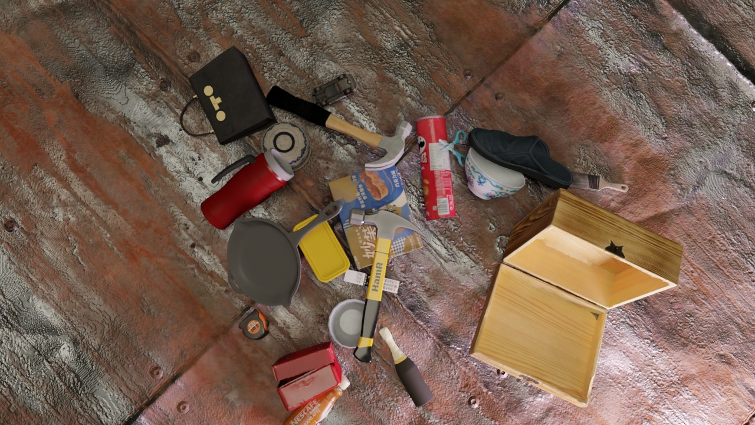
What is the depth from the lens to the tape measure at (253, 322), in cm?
118.5
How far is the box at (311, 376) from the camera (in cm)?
112.6
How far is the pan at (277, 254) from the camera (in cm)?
112.5
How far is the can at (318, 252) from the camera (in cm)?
117.5
